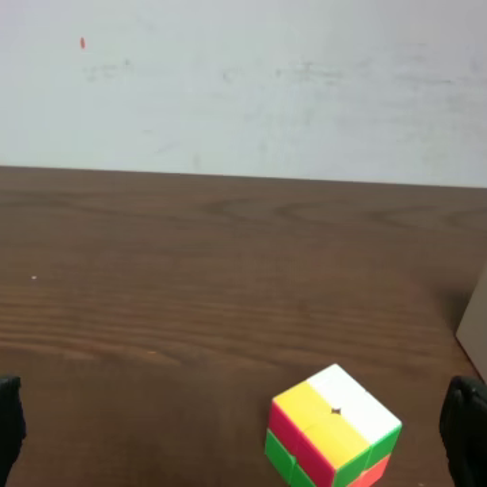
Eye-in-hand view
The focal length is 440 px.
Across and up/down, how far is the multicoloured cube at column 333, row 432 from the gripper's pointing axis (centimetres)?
5.4 cm to the right, then 10.8 cm down

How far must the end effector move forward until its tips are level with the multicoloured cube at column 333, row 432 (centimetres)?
Approx. 8.4 cm

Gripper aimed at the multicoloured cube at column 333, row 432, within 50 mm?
No

